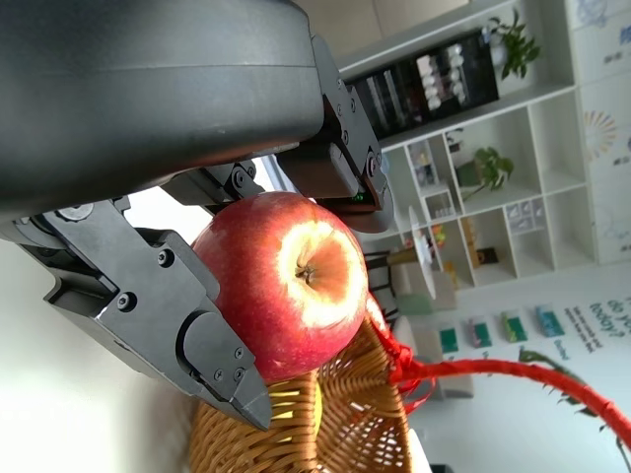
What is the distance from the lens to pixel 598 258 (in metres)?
3.526

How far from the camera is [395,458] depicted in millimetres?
294

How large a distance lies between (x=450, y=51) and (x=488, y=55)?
30.8cm

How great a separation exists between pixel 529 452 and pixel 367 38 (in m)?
2.870

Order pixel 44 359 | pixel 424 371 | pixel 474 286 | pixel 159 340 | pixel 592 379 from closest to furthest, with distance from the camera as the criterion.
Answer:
pixel 159 340
pixel 44 359
pixel 424 371
pixel 592 379
pixel 474 286

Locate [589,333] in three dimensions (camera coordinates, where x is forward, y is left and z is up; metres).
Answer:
(2.965, -2.055, -0.745)

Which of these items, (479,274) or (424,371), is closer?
(424,371)

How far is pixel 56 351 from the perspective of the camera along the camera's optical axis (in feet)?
0.567

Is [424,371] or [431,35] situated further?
[431,35]

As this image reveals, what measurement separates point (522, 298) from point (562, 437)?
4.570 feet

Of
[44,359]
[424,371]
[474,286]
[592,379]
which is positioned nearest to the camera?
[44,359]

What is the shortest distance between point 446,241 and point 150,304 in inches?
161.02

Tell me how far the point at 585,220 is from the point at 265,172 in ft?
12.760

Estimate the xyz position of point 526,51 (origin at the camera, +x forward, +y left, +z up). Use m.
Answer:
(3.072, -1.636, 1.470)

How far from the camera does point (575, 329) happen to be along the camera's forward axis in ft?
9.984

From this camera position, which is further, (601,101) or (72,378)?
(601,101)

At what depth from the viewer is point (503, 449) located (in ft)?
8.199

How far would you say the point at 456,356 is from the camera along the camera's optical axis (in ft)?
10.910

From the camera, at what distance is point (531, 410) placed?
2.639m

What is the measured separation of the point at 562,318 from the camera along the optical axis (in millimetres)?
3192

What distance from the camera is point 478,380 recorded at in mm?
3021

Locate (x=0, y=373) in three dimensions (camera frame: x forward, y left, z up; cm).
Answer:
(14.9, 12.4, -5.3)

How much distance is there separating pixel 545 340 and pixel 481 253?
3.742ft
